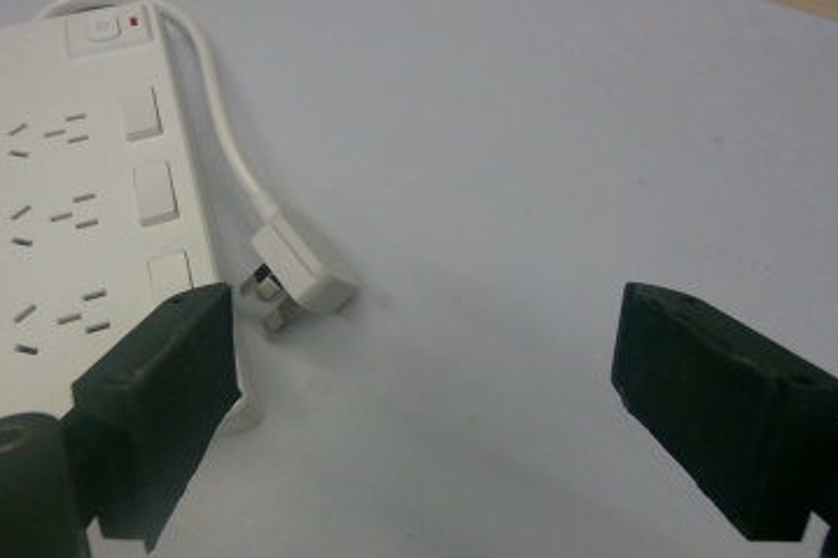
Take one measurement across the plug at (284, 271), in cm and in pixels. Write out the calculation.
Real span ≈ 3.6 cm
Opposite edges: (253, 240), (324, 311)
Span in the image = sqrt((324 - 253)^2 + (311 - 240)^2) = 100 px
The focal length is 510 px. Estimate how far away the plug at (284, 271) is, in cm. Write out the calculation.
Depth = focal length * real span / span in the image = 510 * 3.6 / 100 = 18.4 cm
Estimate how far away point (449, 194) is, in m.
0.231
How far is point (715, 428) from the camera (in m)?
0.075
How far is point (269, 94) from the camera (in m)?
0.257
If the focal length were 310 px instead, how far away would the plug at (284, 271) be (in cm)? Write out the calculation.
Depth = focal length * real span / span in the image = 310 * 3.6 / 100 = 11.2 cm
